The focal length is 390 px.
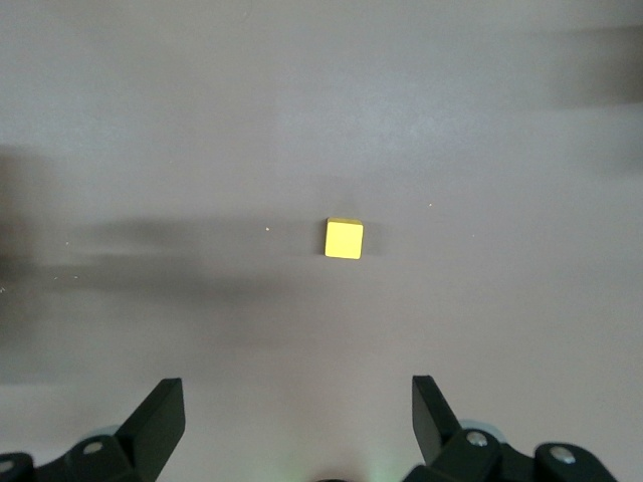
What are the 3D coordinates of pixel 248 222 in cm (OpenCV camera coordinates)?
(-11.3, -3.0, 58.7)

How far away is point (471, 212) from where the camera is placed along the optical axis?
578 millimetres

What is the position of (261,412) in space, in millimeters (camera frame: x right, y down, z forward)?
(-105, 288, 656)

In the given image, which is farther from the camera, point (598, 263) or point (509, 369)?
point (509, 369)

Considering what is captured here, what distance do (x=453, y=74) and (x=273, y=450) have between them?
66.7 centimetres

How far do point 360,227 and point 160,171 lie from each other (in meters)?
0.31

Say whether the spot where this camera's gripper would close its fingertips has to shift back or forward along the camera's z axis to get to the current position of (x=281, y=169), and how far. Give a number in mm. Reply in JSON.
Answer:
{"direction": "forward", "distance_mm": 406}

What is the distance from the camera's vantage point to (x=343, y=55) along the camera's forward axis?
535mm

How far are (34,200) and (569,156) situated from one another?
0.80 metres

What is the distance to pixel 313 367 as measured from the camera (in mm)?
636

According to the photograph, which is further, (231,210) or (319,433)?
(319,433)

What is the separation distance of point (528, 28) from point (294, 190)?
1.278 feet

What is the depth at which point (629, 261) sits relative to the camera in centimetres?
58.9

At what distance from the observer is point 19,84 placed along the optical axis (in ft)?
1.80

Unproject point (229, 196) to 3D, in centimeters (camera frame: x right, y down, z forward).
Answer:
(-14.1, -6.9, 57.9)

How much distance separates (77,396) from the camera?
2.155ft

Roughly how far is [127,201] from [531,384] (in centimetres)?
70.7

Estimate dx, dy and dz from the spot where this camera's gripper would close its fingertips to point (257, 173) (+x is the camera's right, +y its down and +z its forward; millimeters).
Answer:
(-86, -162, 408)

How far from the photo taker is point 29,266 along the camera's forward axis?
60.8 centimetres

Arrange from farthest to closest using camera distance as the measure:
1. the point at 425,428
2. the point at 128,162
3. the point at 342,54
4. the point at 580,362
the point at 580,362
the point at 128,162
the point at 342,54
the point at 425,428

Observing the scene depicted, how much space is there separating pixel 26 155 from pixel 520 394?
2.823 ft

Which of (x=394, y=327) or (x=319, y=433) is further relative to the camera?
(x=319, y=433)

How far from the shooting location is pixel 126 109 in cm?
55.5

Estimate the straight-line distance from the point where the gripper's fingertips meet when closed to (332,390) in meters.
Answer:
0.52

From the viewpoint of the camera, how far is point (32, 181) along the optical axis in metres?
0.58

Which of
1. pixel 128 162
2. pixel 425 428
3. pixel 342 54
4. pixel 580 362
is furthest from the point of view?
pixel 580 362

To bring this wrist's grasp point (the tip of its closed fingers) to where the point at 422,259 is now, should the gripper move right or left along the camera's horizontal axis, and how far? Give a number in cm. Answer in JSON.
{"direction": "right", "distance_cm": 16.1}
